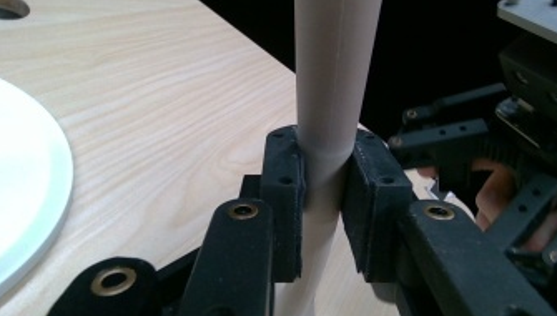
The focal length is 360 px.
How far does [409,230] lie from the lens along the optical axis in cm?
7.2

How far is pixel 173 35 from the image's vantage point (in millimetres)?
438

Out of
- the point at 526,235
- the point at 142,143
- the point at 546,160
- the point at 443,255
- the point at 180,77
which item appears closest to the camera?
the point at 443,255

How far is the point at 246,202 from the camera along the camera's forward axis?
7.9cm

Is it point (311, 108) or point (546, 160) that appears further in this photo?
point (546, 160)

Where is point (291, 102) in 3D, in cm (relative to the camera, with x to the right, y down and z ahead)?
(1.7, -7.0, 45.1)

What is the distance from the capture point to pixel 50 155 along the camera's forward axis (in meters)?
0.247

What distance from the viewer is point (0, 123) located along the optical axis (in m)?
0.249

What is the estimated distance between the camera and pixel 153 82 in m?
0.364

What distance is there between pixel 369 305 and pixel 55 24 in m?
0.392

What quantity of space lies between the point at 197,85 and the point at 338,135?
12.86 inches

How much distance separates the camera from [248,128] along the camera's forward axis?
14.86 inches

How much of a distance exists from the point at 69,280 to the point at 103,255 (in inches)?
0.91

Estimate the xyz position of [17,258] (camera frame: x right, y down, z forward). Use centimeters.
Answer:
(-13.9, 5.4, 19.8)

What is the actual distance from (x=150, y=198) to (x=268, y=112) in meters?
0.186

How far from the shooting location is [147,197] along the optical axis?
270mm

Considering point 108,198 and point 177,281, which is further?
point 108,198

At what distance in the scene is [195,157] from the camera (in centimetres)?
31.7

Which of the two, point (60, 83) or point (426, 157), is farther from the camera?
point (60, 83)

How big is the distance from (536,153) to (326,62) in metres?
0.137

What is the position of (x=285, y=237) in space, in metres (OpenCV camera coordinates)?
(0.002, 0.018, 0.084)

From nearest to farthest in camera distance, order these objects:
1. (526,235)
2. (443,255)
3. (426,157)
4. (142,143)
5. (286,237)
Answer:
(443,255)
(286,237)
(526,235)
(426,157)
(142,143)

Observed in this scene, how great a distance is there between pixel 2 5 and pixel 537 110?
466 millimetres
